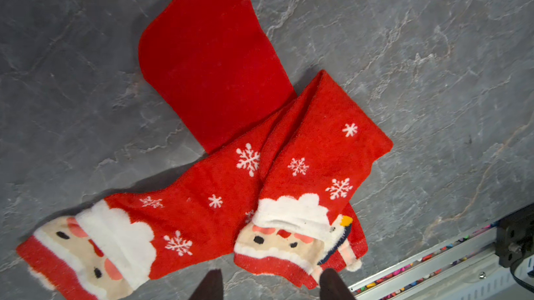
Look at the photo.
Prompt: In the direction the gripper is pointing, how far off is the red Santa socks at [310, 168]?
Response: About 8.4 centimeters.

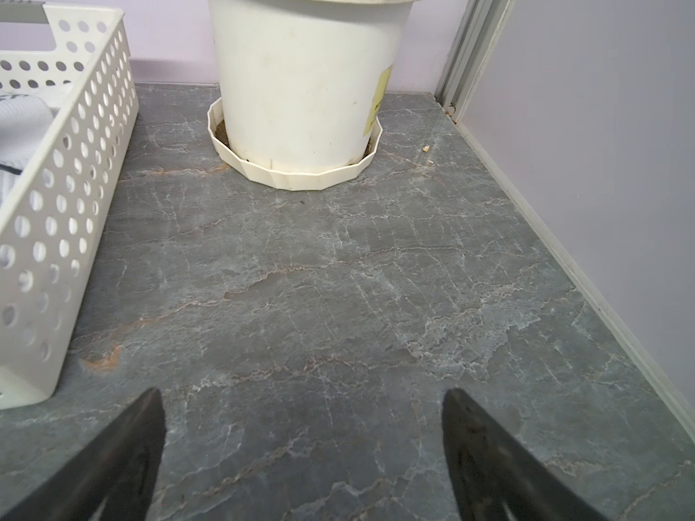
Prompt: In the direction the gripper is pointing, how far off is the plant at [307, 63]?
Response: About 15.8 centimeters.

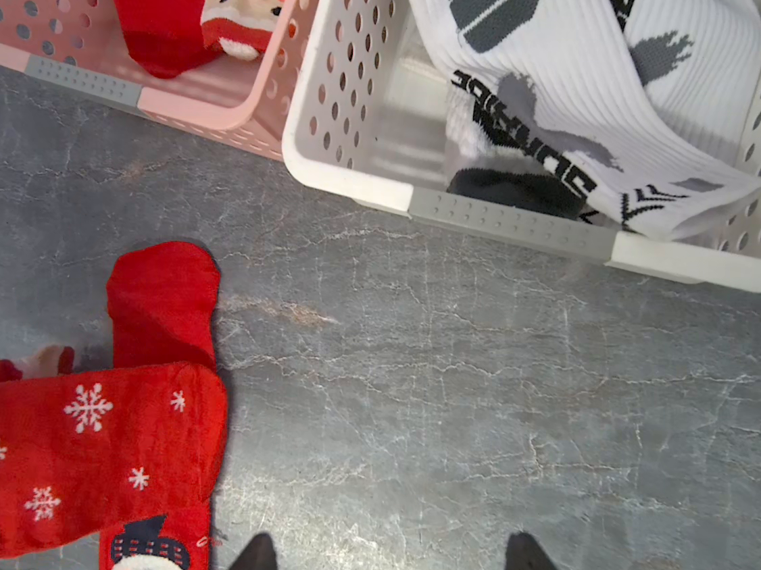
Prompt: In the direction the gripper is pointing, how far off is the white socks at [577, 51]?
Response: About 16.5 centimeters.

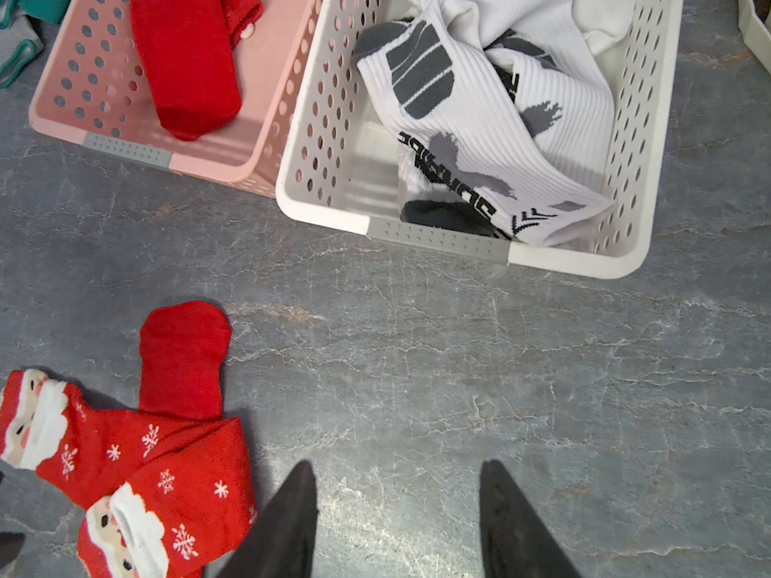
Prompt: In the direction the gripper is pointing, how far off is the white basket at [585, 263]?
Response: About 11.4 centimeters.

